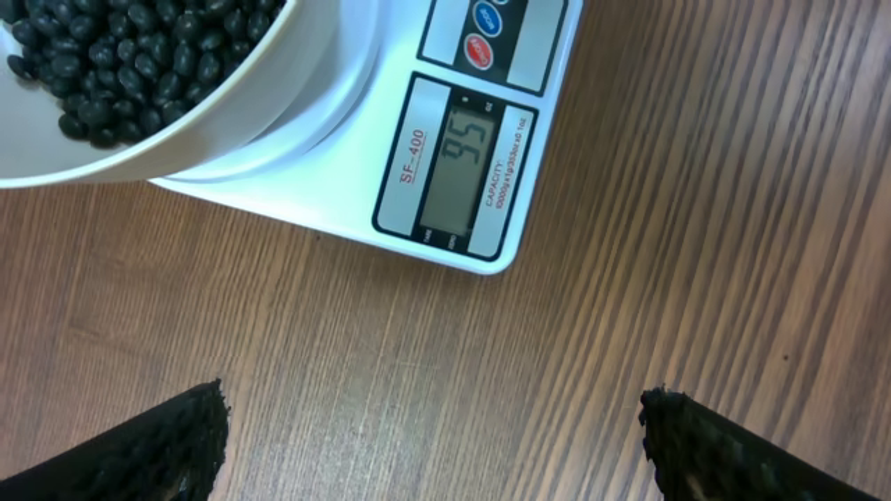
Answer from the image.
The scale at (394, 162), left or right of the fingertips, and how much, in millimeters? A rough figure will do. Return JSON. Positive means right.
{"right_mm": -21}
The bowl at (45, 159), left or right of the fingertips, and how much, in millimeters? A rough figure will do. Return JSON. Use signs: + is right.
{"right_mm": -132}
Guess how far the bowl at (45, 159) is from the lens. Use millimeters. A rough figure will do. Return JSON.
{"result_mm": 148}
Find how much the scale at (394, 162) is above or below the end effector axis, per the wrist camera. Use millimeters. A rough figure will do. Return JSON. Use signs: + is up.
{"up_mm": 24}
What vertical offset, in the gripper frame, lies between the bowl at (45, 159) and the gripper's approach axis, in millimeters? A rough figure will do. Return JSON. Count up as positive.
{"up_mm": 35}
